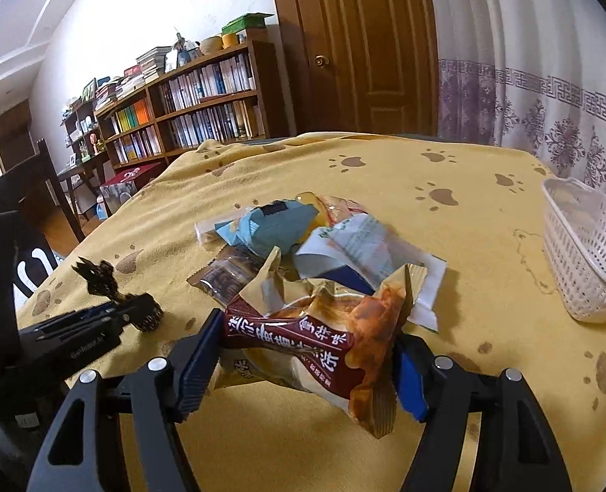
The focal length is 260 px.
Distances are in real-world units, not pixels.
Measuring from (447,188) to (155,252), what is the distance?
0.386 m

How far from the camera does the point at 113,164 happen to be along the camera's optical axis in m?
1.737

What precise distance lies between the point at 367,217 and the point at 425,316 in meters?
0.083

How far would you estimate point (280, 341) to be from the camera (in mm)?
88

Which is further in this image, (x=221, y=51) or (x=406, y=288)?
(x=221, y=51)

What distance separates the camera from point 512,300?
16.3 centimetres

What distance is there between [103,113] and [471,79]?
7.806 ft

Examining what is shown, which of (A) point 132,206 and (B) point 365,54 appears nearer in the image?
(A) point 132,206

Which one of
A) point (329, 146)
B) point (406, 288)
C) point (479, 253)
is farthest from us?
point (329, 146)

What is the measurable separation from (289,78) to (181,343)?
1468mm

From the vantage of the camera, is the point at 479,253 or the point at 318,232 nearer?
the point at 318,232

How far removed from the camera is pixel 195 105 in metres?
1.238

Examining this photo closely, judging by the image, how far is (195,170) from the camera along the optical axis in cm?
42.6

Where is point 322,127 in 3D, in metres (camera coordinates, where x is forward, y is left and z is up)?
(1.336, -0.113, 0.659)

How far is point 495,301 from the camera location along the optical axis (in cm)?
16.8

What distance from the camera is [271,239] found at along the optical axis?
0.648 feet

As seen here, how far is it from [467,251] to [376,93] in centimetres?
121.3

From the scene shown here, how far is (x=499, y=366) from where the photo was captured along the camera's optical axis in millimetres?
128

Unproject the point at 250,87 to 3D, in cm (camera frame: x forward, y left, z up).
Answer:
(112.6, 26.7, 81.5)

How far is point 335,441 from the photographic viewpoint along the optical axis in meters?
0.119

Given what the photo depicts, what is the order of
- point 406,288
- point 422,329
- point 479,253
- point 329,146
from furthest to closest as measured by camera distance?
point 329,146 > point 479,253 > point 422,329 > point 406,288

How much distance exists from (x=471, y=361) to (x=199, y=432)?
191 millimetres

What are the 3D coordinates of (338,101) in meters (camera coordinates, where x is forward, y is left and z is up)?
(1.213, -0.191, 0.765)
